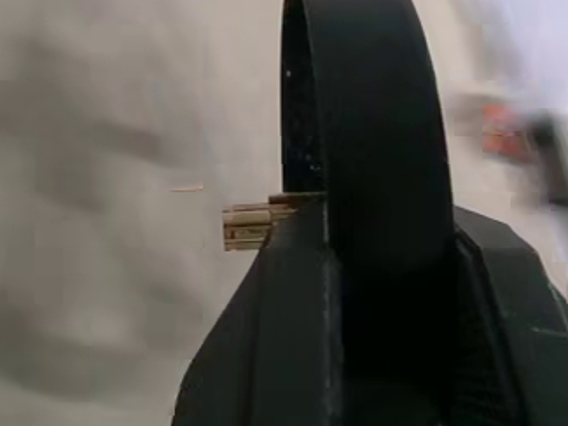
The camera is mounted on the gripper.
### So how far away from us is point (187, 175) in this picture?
16.6 centimetres.

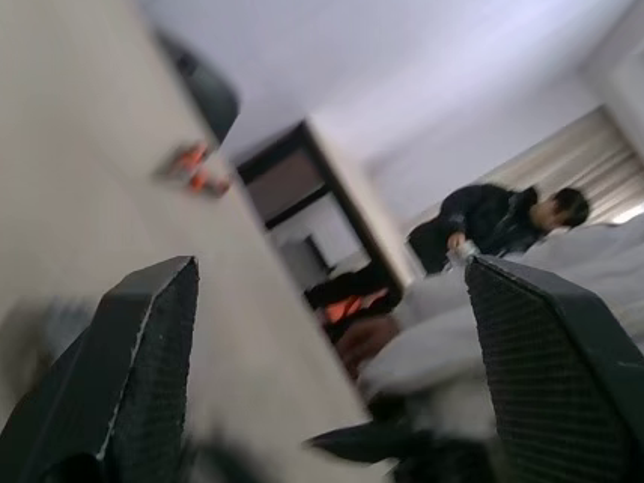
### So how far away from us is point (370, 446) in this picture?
32.2 centimetres.

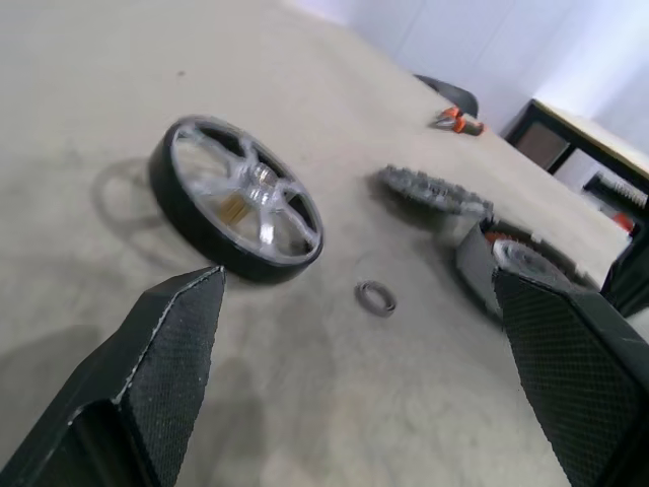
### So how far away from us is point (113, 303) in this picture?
12.7 centimetres.

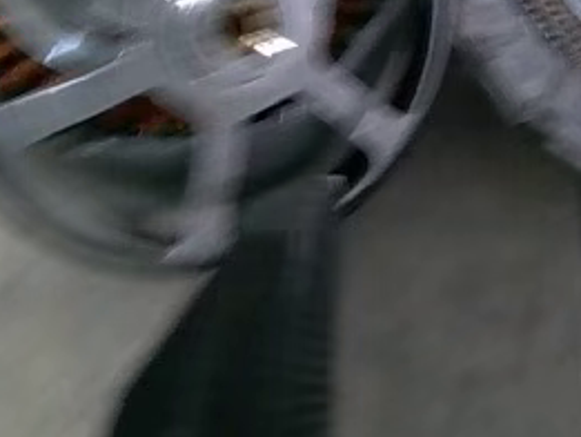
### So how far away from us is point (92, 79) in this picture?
13.2 centimetres.

